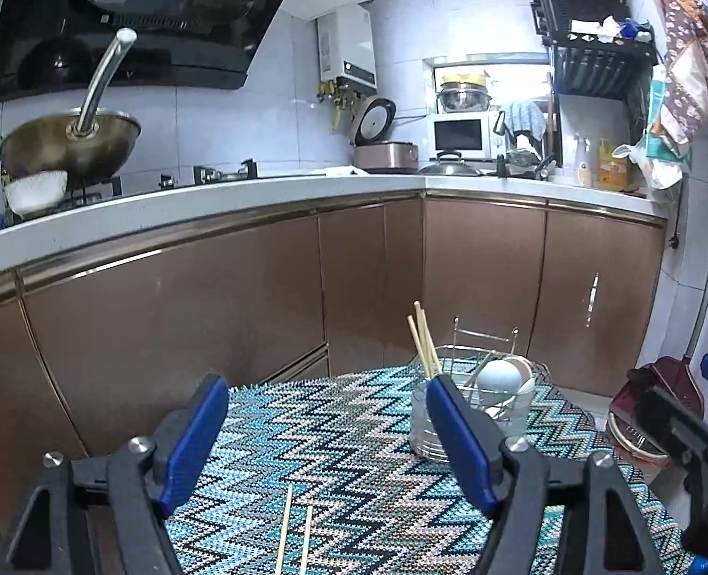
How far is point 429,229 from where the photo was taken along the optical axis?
3.880 ft

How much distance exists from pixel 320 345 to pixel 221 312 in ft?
1.001

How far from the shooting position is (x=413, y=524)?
0.931 ft

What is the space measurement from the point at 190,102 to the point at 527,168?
4.672 feet

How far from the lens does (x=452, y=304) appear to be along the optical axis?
47.87 inches

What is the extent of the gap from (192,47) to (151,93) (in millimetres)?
198

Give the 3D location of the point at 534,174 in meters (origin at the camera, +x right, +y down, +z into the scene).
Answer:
(0.795, -0.488, 1.215)

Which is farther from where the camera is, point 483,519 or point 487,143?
point 487,143

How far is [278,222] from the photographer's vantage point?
23.33 inches

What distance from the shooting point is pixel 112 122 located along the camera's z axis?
0.404 meters

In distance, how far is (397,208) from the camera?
39.08 inches

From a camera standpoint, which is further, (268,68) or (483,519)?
(268,68)

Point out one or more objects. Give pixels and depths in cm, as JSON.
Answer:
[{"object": "zigzag cloth", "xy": [333, 464], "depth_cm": 37.4}]

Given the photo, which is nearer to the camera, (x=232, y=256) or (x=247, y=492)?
(x=247, y=492)

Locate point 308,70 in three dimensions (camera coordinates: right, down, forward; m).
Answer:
(-0.198, -1.035, 1.304)

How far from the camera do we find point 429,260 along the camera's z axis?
1.220 m

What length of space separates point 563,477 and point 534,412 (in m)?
0.455

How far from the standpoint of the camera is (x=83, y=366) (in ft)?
1.041
